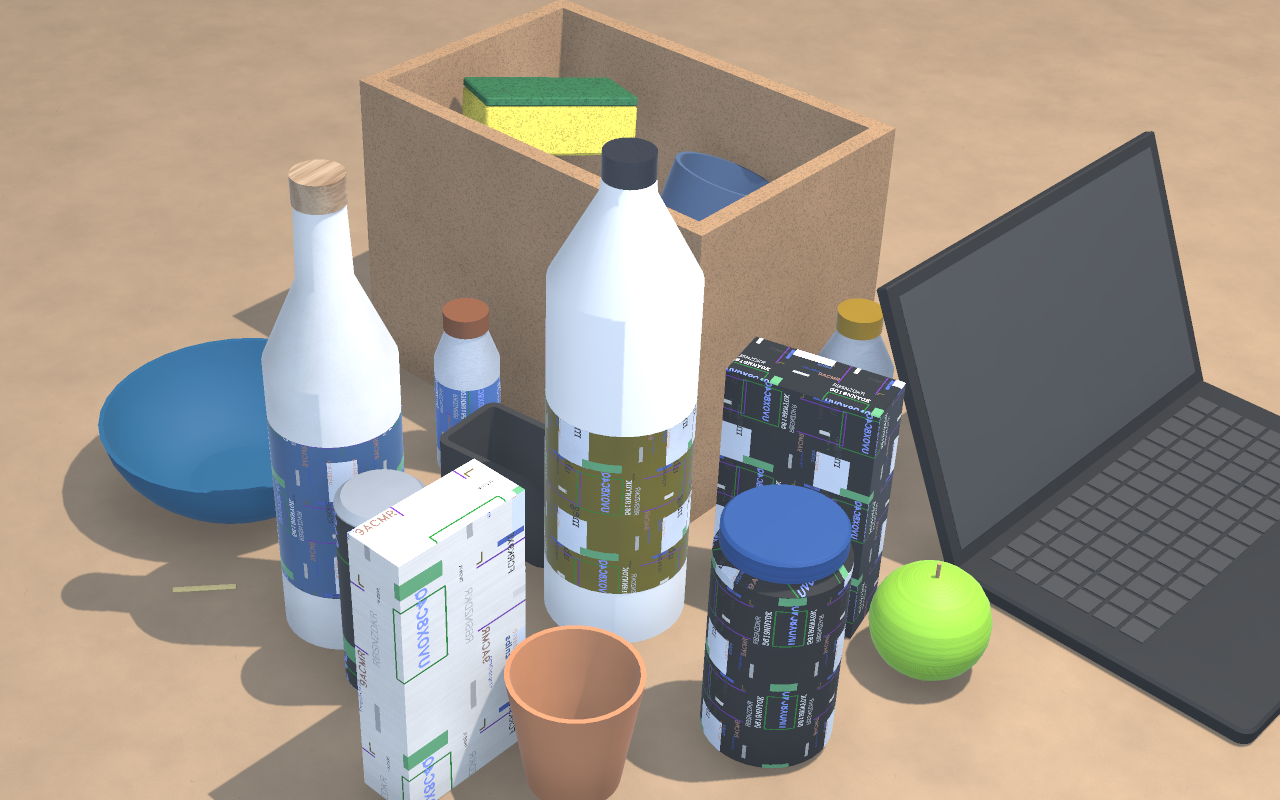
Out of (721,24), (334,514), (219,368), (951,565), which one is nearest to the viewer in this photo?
(334,514)

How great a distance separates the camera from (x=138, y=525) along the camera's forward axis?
1.208 metres

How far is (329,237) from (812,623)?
1.071ft

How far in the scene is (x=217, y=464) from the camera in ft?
4.125

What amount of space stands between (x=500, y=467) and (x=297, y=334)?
0.666 feet

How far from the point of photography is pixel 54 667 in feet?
3.599

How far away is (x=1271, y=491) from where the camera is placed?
4.135 ft

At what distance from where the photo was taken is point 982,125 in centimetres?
173.0

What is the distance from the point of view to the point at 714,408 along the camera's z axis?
1.193 m

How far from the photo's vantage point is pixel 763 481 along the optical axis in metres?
1.111

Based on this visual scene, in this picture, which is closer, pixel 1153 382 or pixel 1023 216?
pixel 1023 216

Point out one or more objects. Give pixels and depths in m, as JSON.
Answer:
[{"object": "bottle", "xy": [324, 398], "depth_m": 1.014}]

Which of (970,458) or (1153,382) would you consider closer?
(970,458)

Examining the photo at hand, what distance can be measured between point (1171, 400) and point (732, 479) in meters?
0.398

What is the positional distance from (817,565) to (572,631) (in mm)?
149

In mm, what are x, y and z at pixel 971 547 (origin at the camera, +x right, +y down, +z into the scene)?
(212, 94, 1191)

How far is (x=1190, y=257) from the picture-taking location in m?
1.542

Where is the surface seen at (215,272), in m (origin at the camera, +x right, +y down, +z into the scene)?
(-0.334, -0.100, 1.468)
